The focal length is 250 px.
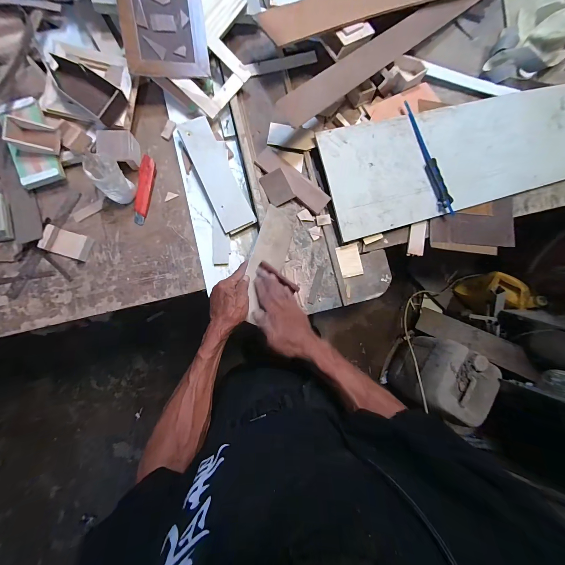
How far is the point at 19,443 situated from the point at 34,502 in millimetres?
256

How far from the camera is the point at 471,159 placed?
63.1 cm

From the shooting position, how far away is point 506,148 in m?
0.642

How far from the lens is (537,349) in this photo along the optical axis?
107.2 cm

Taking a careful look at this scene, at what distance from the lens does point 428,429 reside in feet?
1.233

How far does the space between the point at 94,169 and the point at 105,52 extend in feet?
0.919

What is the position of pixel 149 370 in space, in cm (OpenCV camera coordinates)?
(-61.9, 41.1, 118.7)

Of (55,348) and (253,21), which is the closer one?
(253,21)

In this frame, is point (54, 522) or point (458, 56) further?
point (54, 522)

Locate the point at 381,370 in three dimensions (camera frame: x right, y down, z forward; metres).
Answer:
(0.514, 0.456, 1.318)

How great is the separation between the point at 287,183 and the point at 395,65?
390 mm

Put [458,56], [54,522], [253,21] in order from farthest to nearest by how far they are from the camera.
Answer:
1. [54,522]
2. [458,56]
3. [253,21]

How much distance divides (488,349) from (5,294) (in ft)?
5.636

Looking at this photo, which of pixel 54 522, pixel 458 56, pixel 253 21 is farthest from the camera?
pixel 54 522

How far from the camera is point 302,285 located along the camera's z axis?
0.571m

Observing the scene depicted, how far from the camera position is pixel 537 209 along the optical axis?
26.02 inches

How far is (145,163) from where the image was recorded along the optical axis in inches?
21.90

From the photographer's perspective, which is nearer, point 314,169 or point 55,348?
point 314,169

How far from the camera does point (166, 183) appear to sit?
57.9 centimetres

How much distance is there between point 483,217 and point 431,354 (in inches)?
25.56

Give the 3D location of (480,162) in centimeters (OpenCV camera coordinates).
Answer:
(49.5, -30.1, 63.8)

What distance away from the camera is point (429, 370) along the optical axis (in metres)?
1.060

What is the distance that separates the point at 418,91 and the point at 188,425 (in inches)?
34.55
